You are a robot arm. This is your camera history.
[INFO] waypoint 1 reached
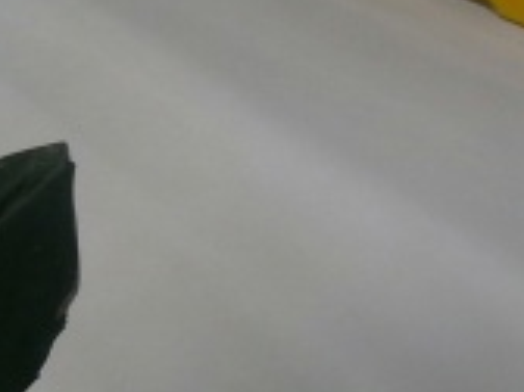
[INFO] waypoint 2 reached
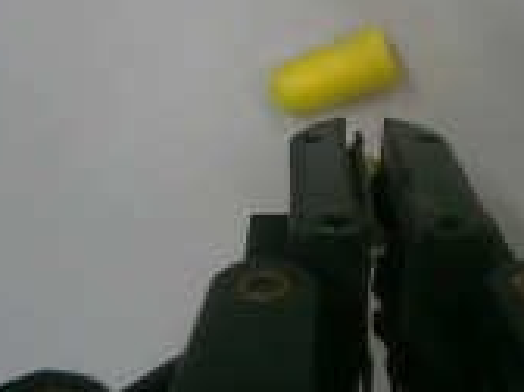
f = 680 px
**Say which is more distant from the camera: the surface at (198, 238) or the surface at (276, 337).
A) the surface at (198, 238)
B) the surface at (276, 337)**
A

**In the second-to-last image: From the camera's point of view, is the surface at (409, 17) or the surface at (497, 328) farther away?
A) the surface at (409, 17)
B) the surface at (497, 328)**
A

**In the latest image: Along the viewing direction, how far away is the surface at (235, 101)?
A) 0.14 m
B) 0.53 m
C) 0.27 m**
A

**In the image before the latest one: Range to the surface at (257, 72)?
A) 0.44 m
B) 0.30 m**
B

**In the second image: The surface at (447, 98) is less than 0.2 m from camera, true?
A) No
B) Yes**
B

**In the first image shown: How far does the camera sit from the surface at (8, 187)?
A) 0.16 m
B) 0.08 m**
B

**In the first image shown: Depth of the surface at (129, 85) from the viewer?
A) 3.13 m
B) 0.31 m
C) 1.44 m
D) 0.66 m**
B

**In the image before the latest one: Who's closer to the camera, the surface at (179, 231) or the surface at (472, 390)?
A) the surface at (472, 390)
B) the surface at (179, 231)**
A

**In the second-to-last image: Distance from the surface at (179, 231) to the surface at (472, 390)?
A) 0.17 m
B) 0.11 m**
B

